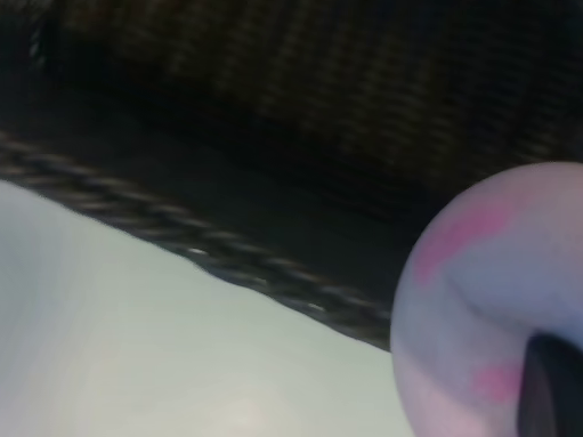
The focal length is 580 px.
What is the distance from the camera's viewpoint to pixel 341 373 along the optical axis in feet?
0.791

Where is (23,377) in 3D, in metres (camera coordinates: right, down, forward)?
(-0.111, 0.066, 0.254)

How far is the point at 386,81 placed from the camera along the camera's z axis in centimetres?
24.1

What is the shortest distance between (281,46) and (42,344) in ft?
0.523

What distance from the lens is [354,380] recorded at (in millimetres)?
240

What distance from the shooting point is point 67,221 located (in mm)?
256

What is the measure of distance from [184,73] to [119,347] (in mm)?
118

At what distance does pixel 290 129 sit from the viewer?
0.803ft

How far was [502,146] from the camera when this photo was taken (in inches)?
9.24

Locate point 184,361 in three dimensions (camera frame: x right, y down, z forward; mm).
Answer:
(-44, 59, 248)

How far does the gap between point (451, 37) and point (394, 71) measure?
27mm

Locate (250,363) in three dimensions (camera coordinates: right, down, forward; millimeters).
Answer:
(-17, 59, 245)

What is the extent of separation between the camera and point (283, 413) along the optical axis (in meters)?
0.243

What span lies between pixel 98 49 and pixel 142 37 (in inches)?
0.75

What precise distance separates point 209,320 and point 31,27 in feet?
0.474

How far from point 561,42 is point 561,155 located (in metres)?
0.046

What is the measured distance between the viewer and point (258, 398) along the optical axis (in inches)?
9.61

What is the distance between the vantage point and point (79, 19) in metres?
0.253
